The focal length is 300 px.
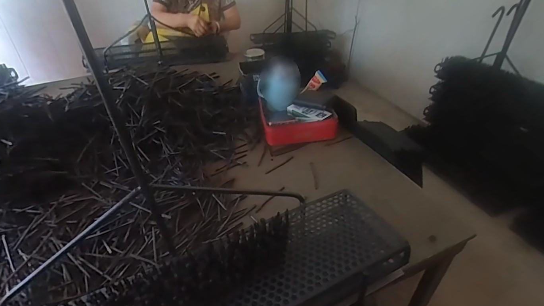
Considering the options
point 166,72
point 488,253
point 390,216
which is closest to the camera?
point 390,216

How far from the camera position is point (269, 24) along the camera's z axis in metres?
2.001

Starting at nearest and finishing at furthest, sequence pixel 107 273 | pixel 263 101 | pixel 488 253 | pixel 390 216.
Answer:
pixel 107 273 → pixel 390 216 → pixel 263 101 → pixel 488 253

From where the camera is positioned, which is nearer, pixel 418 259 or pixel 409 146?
pixel 418 259

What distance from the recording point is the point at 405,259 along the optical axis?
17.93 inches

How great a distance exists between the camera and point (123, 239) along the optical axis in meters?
0.548

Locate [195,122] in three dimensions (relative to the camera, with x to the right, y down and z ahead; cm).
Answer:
(-20.8, -8.4, 82.4)

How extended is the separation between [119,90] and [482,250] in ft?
4.236

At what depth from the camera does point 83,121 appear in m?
0.707

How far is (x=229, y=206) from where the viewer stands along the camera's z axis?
625mm

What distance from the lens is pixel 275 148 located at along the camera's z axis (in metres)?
0.812

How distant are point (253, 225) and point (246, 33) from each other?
1.756m

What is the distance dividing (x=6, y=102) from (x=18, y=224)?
255mm

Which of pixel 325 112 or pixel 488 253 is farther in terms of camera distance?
pixel 488 253

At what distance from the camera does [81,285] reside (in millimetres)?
491

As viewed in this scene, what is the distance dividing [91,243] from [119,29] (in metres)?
1.644

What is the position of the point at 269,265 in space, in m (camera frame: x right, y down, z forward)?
(-0.004, 0.159, 0.427)

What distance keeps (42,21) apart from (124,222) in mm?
1706

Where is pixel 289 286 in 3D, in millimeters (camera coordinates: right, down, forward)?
(23, 175, 398)

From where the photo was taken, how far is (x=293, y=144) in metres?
0.816

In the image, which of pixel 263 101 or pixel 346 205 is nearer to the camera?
pixel 346 205

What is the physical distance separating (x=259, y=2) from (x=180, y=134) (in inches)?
57.69

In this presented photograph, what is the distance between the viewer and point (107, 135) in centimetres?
71.5
